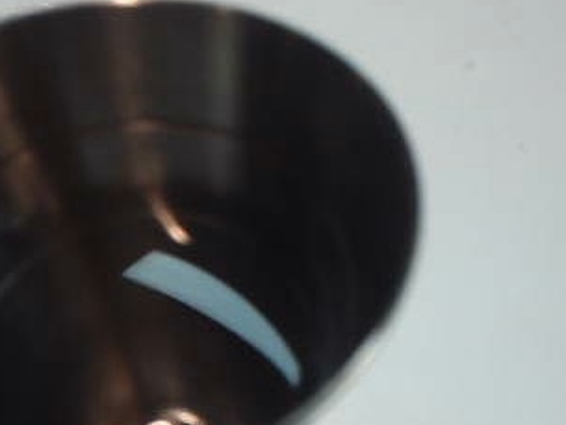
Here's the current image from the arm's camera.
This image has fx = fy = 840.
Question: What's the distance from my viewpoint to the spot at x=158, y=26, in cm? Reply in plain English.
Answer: Estimated at 7.0 cm.

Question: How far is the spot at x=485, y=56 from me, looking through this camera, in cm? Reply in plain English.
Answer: It's 24.3 cm away.

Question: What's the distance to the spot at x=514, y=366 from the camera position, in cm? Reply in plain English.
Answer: The spot at x=514, y=366 sits about 18.3 cm away.

